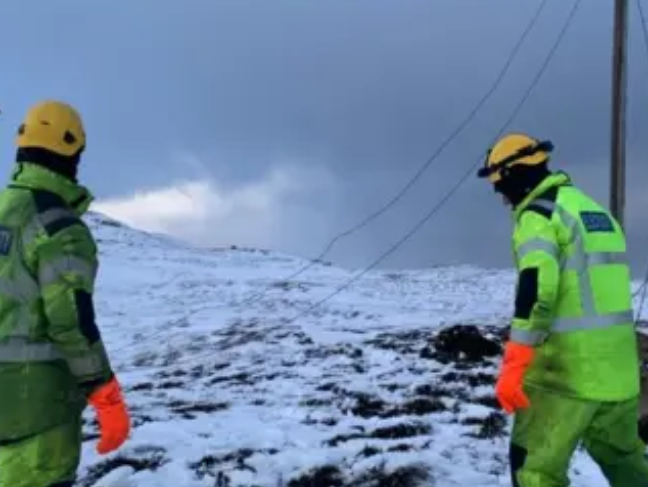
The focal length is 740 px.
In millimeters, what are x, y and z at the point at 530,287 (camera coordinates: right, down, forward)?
(1339, 284, 4685)

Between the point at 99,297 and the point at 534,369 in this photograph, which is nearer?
the point at 534,369

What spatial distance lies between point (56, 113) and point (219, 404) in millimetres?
6185

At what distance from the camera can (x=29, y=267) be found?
428 cm

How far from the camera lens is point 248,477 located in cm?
685

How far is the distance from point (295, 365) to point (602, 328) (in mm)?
8498

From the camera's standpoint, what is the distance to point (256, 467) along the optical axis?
23.3 ft

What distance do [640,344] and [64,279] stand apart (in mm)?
9389

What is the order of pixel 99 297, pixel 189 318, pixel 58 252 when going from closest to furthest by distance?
pixel 58 252
pixel 189 318
pixel 99 297

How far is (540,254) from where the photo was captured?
4713 millimetres

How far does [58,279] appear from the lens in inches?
167

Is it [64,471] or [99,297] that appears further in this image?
[99,297]

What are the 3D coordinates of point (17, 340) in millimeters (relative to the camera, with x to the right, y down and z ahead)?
(-1706, 540, 4303)

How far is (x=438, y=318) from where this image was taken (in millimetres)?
20860

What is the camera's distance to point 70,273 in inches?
167

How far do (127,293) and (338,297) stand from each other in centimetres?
828

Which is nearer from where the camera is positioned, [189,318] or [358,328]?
[358,328]

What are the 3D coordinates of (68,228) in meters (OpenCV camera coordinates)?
(-1.44, -0.09, 4.29)

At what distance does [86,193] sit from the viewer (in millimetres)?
4597

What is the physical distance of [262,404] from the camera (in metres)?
9.86

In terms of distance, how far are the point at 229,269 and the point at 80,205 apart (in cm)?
3447

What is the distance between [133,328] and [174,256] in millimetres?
23071

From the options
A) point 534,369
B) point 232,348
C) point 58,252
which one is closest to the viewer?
point 58,252
